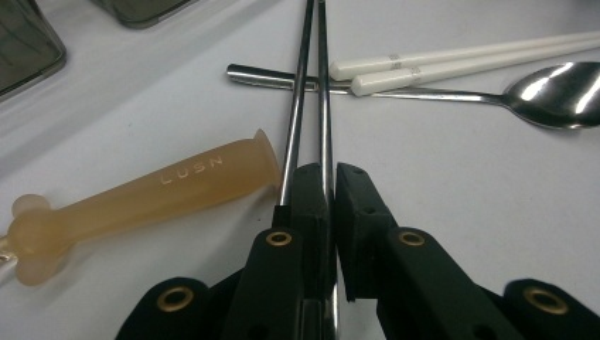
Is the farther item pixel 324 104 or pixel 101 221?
pixel 324 104

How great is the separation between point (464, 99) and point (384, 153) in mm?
57

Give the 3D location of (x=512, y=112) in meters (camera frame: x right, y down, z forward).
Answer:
(0.106, -0.029, 0.152)

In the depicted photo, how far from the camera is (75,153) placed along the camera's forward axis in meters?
0.113

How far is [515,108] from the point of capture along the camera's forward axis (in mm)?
150

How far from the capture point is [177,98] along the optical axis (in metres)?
0.130

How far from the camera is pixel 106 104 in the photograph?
12.5cm

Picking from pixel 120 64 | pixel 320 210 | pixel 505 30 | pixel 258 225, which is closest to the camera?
pixel 320 210

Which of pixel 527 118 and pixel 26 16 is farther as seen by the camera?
pixel 527 118

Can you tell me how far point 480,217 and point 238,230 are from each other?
0.313 ft

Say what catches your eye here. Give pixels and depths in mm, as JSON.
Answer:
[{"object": "steel spoon", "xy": [456, 95], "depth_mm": 151}, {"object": "translucent amber silicone handle", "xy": [142, 191], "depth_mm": 97}]

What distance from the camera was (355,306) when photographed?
0.084m

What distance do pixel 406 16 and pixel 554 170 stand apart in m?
0.112

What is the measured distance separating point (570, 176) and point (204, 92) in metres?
0.169

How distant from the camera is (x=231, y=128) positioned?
0.127 metres

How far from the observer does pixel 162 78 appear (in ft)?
0.440

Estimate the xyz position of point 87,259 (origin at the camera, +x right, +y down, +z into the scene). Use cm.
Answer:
(-6.8, 2.9, 9.7)

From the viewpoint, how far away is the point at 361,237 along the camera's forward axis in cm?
7.6
